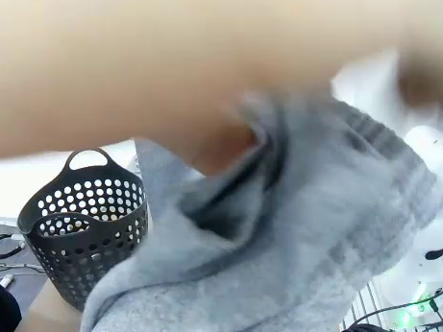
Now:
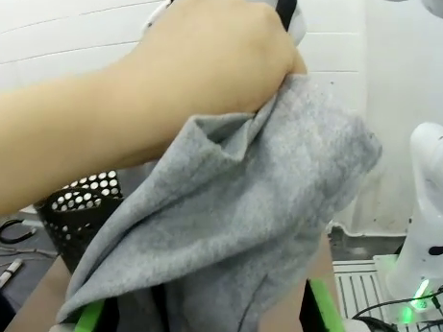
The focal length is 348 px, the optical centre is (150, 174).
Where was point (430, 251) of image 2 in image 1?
[427, 256]
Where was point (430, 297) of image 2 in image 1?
[428, 301]
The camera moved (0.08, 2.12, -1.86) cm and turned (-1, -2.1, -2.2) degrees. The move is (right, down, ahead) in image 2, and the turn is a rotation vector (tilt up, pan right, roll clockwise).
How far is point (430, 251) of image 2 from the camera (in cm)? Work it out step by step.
In image 1: (427, 256)
Lens distortion: too large to triangulate
Depth ≈ 53.7 cm
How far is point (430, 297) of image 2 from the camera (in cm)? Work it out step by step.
In image 1: (428, 301)
Lens distortion: too large to triangulate
Depth ≈ 55.4 cm
